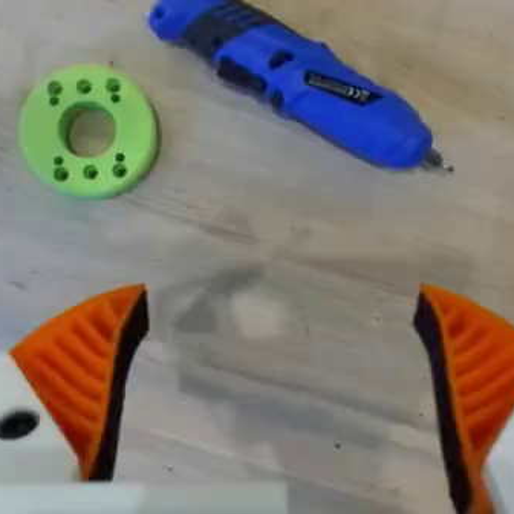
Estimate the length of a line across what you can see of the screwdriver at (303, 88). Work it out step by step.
Real span ≈ 5.4 cm
Endpoints: (287, 117), (327, 47)
Apparent span = √((327 − 287)² + (117 − 47)²) = 81 px
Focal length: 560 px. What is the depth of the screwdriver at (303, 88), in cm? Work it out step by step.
Distance = focal length × real span ÷ apparent span = 560 × 5.4 ÷ 81 = 37.3 cm
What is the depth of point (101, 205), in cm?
40.9
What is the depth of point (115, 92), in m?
0.391
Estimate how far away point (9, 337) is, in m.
0.402
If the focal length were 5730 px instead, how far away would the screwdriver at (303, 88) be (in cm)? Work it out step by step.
Distance = focal length × real span ÷ apparent span = 5730 × 5.4 ÷ 81 = 382.0 cm
